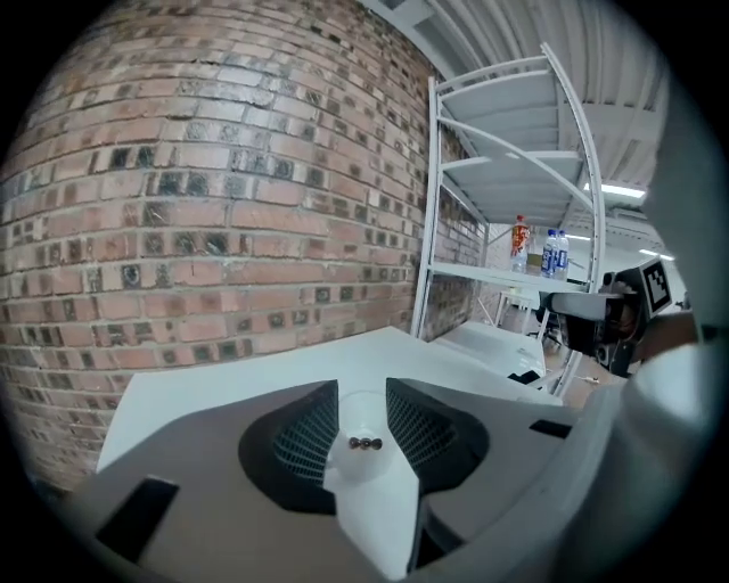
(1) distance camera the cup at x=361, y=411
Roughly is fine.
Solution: 18 centimetres.
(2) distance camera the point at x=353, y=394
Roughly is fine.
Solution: 20 centimetres.
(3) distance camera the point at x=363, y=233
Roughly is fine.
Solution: 52 centimetres.
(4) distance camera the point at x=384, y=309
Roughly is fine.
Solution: 64 centimetres.
